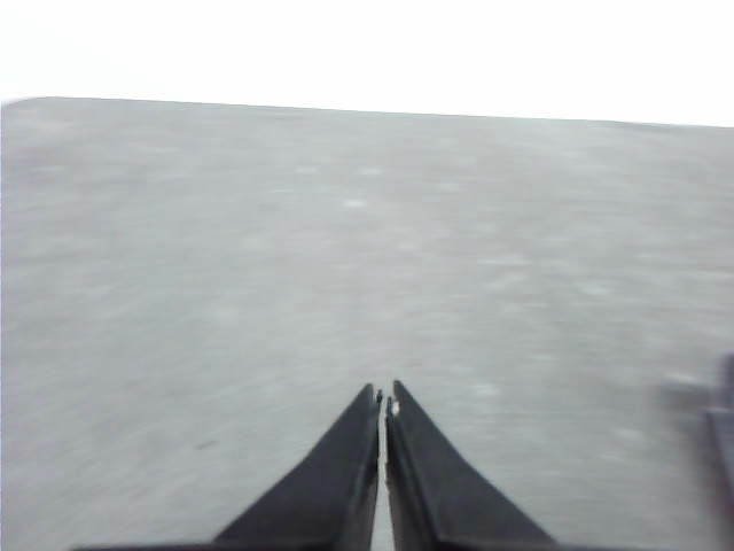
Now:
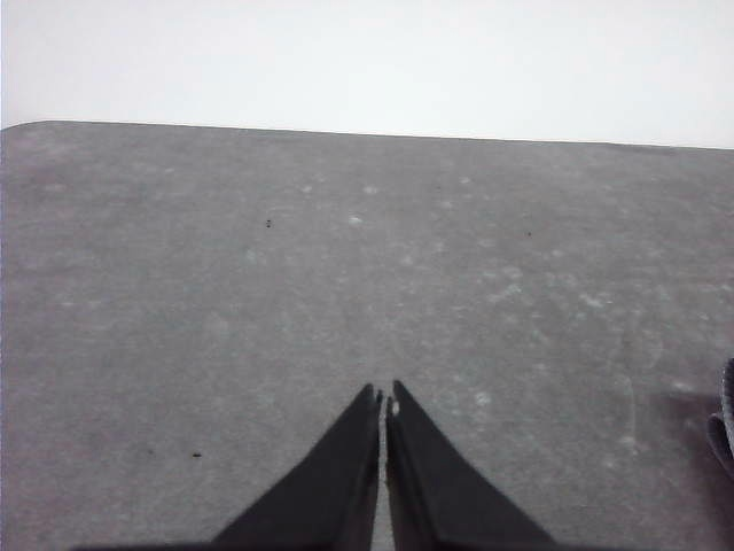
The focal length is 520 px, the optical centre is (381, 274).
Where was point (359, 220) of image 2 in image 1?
[361, 204]
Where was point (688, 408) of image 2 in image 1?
[687, 399]
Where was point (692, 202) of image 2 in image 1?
[694, 185]
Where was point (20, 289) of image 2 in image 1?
[22, 276]
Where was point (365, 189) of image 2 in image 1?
[367, 171]
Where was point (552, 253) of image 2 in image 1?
[554, 238]
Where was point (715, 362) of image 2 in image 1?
[716, 352]
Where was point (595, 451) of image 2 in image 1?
[595, 443]
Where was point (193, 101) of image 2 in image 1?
[190, 77]
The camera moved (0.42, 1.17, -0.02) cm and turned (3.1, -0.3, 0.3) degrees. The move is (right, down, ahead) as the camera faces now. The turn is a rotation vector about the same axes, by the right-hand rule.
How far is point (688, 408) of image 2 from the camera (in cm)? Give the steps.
Match in image 1: (687, 399)
Lens distortion: small
With the camera's turn undone = (687, 399) rotated by (-3.1, 0.3, -0.3) degrees = (696, 428)
Parallax in y = 428 − 408 = 20 px
Pixels from centre = 428 − 274 = 154 px
Depth = (focal length × move down − pixels from centre × move ahead) ÷ parallax = (520 × 1.17 − 154 × (-0.02)) ÷ 20 = (608.4 − (-3.08)) ÷ 20 = 611.48 ÷ 20 = 30.6 cm
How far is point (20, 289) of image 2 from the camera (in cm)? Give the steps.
Match in image 1: (22, 276)
Lens distortion: small
With the camera's turn undone = (22, 276) rotated by (-3.1, 0.3, -0.3) degrees = (25, 306)
Parallax in y = 306 − 289 = 17 px
Pixels from centre = 306 − 274 = 32 px
Depth = (focal length × move down − pixels from centre × move ahead) ÷ parallax = (520 × 1.17 − 32 × (-0.02)) ÷ 17 = (608.4 − (-0.64)) ÷ 17 = 609.04 ÷ 17 = 35.8 cm
